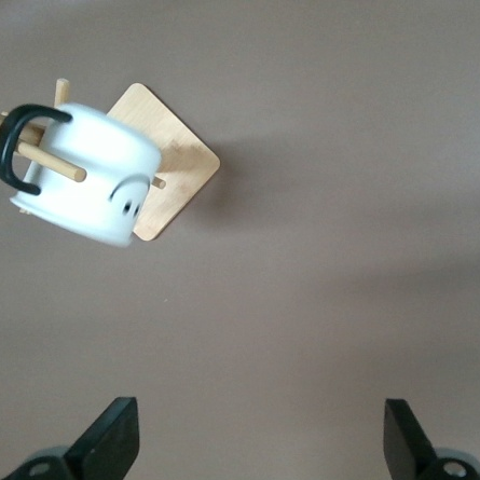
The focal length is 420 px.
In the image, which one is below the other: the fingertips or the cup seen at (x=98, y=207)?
the fingertips

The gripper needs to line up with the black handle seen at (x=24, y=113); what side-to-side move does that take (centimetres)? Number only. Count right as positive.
-17.0

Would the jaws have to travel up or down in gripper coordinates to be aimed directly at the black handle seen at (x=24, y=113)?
up

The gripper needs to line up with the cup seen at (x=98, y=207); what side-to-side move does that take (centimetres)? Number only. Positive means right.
-13.3

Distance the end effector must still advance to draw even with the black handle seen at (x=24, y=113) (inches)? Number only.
5.2

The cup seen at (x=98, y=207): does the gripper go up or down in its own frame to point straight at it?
up

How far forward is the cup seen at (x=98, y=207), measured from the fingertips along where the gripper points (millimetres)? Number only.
157

